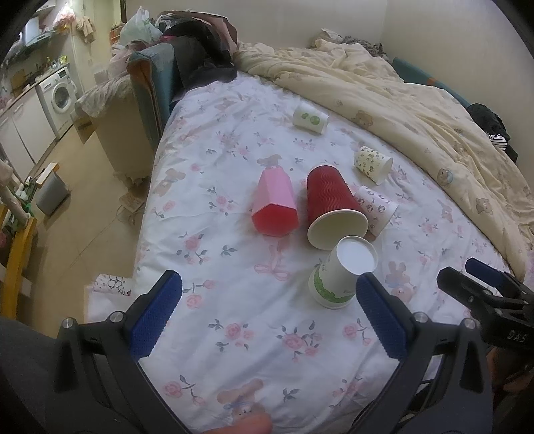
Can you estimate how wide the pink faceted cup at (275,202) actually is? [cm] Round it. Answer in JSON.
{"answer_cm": 6}

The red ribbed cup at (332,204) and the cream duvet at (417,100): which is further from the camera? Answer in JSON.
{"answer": "cream duvet"}

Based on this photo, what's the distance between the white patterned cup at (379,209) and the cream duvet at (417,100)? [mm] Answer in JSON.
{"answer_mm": 785}

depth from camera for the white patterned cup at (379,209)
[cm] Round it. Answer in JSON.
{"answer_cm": 28}

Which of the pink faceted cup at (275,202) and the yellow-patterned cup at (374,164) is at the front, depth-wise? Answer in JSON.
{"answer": "pink faceted cup"}

